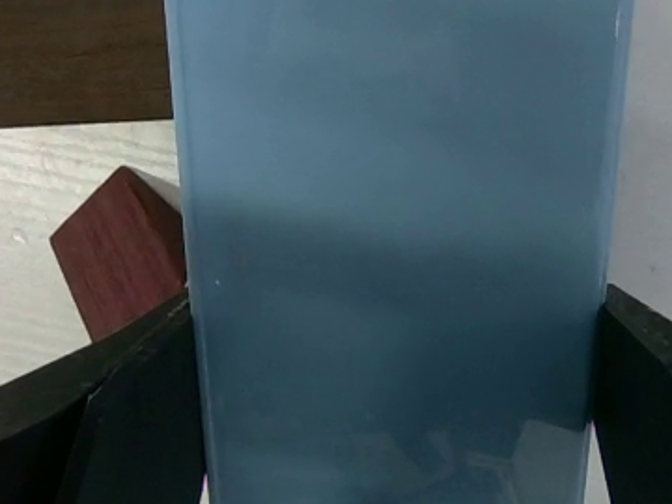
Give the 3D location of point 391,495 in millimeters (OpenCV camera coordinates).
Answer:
(10, 43, 132)

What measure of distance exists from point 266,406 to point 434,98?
0.191ft

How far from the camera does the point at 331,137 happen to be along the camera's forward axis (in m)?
0.110

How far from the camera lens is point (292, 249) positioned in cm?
11.6

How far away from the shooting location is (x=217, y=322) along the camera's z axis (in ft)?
0.398

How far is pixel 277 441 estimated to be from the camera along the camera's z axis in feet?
0.423

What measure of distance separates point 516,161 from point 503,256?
0.051 feet

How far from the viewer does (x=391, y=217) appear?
4.49 inches

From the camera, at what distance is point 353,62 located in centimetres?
10.6

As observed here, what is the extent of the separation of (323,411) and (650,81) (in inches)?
4.79

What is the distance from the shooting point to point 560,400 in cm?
12.5

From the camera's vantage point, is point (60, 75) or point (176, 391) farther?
point (60, 75)

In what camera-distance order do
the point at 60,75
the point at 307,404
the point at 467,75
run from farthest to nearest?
1. the point at 60,75
2. the point at 307,404
3. the point at 467,75

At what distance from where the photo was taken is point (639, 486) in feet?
0.359

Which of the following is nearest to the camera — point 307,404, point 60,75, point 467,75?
point 467,75

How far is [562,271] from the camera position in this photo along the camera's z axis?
0.381 ft

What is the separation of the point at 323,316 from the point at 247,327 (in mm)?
12

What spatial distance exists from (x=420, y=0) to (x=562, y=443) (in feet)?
0.258

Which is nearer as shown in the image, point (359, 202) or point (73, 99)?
point (359, 202)

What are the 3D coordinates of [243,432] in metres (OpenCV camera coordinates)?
(-0.015, 0.030, 0.128)

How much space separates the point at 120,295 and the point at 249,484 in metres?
0.073

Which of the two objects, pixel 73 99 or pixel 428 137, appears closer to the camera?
pixel 428 137

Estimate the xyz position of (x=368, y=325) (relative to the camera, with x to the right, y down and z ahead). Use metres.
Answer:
(0.005, 0.012, 0.121)
